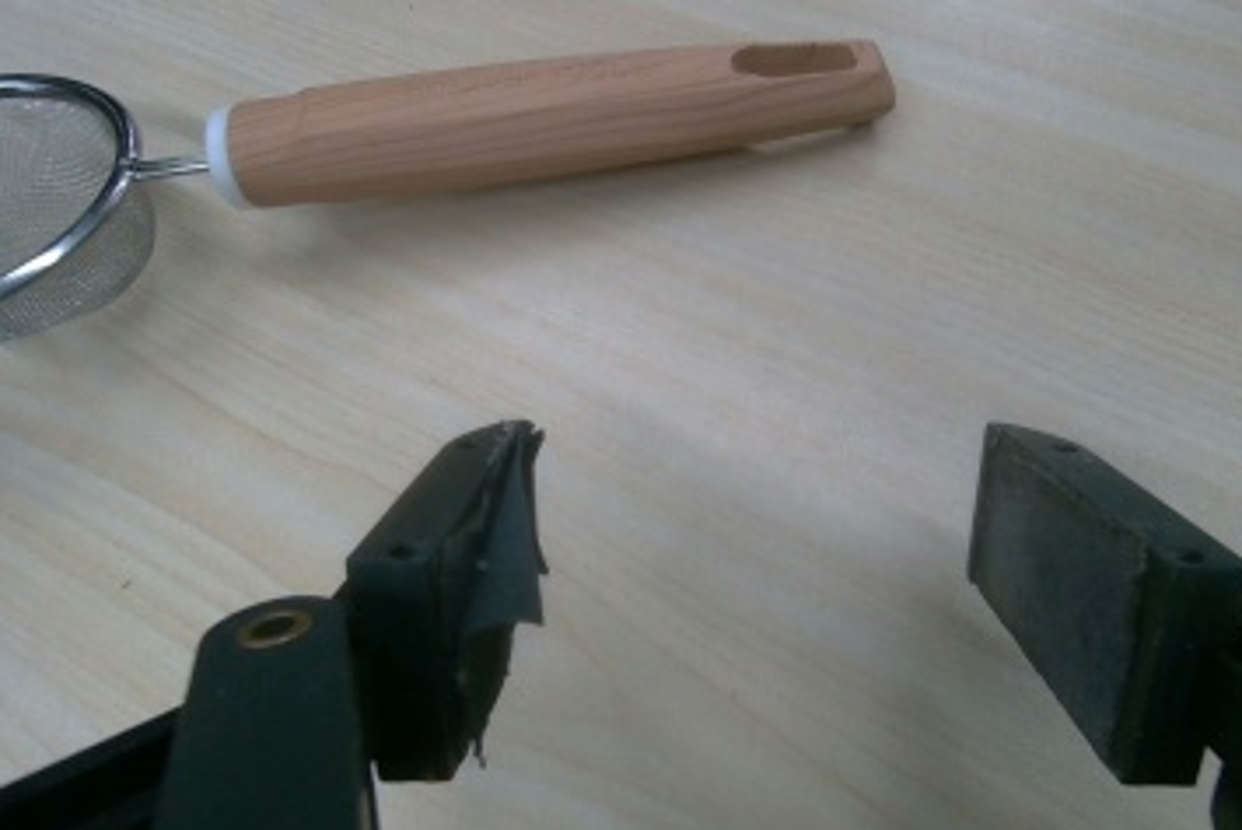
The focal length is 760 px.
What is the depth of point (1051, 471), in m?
0.083
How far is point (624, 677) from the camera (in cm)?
12.7
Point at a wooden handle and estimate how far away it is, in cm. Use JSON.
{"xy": [453, 131], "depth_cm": 14.1}
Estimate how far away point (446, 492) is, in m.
0.080
